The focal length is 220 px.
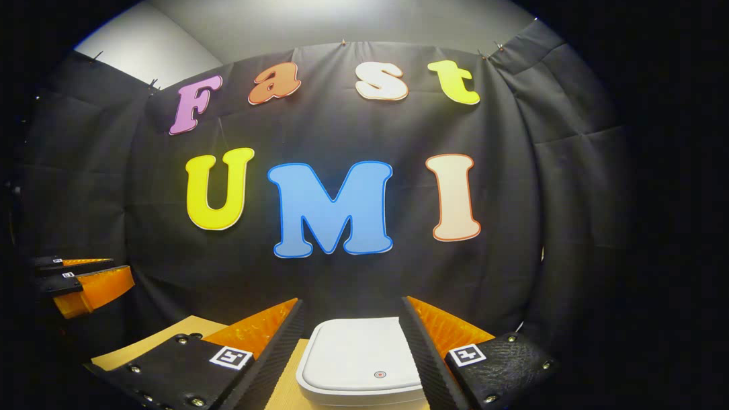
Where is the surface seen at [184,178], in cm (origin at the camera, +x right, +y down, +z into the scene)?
(-61.1, -11.1, 54.2)

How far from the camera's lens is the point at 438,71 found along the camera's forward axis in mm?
694

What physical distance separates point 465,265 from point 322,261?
44.4cm

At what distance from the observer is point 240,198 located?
560 millimetres

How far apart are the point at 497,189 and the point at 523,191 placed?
11.8 cm

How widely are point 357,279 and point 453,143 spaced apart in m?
0.573

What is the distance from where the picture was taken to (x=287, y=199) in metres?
0.570

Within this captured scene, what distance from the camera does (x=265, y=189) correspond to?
56.9 cm

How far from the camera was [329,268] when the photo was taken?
58.4 centimetres

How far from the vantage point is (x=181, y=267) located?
0.531 metres

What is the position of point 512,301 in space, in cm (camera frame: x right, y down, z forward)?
(54.5, 38.8, 57.5)

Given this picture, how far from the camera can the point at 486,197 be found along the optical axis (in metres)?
0.638

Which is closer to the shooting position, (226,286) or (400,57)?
(226,286)

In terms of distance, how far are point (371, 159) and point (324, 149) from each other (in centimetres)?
14.1

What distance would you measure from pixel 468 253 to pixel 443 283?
13.4 cm

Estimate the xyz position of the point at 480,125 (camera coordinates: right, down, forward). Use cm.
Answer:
(43.0, -33.6, 66.9)

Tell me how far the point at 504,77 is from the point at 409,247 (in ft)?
3.341

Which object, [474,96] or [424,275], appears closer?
[424,275]

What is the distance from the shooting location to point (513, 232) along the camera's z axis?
612 mm

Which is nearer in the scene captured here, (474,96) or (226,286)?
(226,286)

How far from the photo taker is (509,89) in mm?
696
